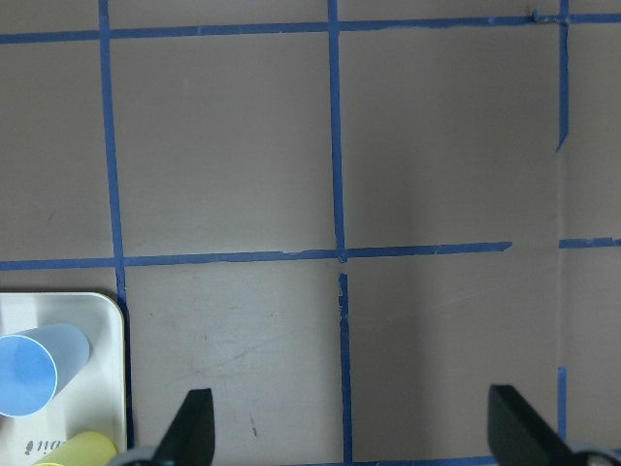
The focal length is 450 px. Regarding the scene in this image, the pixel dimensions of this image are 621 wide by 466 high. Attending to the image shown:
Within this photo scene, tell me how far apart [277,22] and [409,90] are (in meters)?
0.157

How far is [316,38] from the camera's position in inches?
18.72

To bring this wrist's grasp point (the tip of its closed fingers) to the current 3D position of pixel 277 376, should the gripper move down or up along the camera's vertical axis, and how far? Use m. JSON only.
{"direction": "down", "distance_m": 0.099}

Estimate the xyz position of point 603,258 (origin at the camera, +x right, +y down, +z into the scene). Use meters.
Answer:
(0.319, 0.026, 0.495)

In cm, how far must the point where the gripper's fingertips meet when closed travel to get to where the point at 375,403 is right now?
37.0

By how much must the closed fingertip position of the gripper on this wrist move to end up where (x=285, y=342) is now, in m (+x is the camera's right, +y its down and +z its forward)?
(-0.043, 0.061, 0.336)

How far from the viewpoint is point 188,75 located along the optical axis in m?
0.476

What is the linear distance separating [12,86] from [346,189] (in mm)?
372

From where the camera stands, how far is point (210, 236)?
1.600 ft

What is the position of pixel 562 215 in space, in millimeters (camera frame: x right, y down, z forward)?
(272, -22, 491)

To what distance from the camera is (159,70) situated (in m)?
0.476

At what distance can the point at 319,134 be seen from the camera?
48.2 centimetres

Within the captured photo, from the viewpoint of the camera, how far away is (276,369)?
0.498 meters

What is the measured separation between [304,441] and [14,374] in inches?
12.03

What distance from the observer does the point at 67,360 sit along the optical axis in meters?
0.433

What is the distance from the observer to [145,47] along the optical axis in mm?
474

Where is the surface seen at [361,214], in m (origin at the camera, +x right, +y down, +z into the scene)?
(0.052, -0.023, 0.488)

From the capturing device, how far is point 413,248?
49.1cm

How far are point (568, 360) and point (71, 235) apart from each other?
563 millimetres

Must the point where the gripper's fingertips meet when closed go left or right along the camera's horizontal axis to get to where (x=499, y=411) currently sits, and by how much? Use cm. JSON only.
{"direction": "right", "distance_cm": 4.4}

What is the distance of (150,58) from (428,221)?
343 mm

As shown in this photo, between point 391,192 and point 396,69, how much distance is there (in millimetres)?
131
